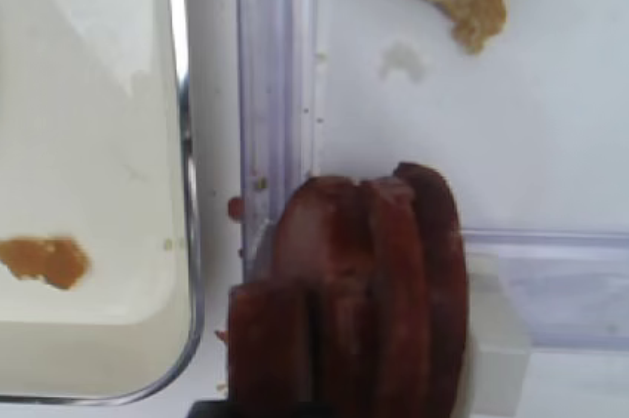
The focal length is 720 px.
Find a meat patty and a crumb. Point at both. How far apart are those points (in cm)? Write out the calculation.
Meat patty: pixel (433, 205), depth ≈ 13.8 cm
Crumb: pixel (55, 261), depth ≈ 19.8 cm
Difference in the image plane ≈ 9.0 cm
Depth difference = 19.8 - 13.8 = 6.0 cm
Straight-line distance = √(difference in the image plane² + depth difference²) = √(9.0² + 6.0²) = 10.8 cm
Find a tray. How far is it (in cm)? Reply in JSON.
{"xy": [68, 143], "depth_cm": 18.3}
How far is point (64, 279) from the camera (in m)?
0.20
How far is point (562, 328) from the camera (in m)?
0.20
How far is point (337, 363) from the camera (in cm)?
12.8
